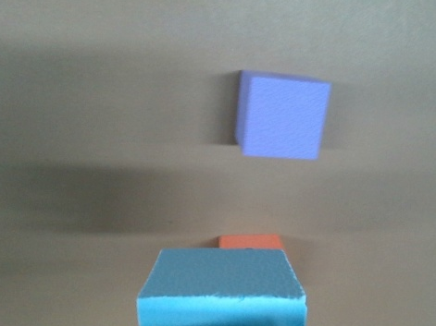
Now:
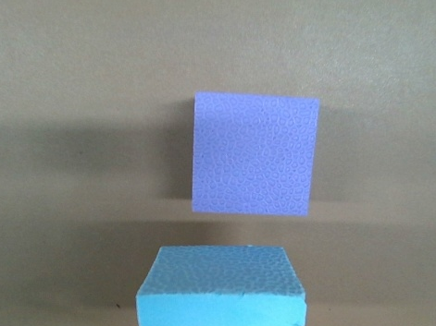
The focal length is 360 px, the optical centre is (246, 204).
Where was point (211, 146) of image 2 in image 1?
[256, 113]
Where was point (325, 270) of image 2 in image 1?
[315, 197]
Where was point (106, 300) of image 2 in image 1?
[158, 218]
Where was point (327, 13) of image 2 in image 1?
[332, 11]
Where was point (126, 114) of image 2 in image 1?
[181, 81]
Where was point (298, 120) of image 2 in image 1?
[313, 97]
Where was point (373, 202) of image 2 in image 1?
[353, 150]
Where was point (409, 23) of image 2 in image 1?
[389, 21]
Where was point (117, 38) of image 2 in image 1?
[177, 22]
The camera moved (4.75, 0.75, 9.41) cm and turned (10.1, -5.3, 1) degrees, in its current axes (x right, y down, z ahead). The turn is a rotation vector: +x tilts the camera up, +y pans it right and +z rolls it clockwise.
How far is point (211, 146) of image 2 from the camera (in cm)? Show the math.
In image 1: (256, 113)
Lens distortion: small
Corrected for the turn = (256, 113) rotated by (-10.1, 5.3, -1) degrees = (288, 178)
Disparity in x = 288 - 211 = 77 px
Pixels from centre = 288 - 246 = 42 px
Depth = (focal length · move right - pixels from centre · move ahead) / disparity = (360 · 4.75 - 42 · 9.41) / 77 = (1710 - 395.22) / 77 = 1314.78 / 77 = 17.1 cm
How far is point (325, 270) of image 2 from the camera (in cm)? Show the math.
In image 1: (315, 197)
Lens distortion: small
Corrected for the turn = (315, 197) rotated by (-10.1, 5.3, -1) degrees = (352, 260)
Disparity in x = 352 - 325 = 27 px
Pixels from centre = 352 - 246 = 106 px
Depth = (focal length · move right - pixels from centre · move ahead) / disparity = (360 · 4.75 - 106 · 9.41) / 27 = (1710 - 997.46) / 27 = 712.54 / 27 = 26.4 cm
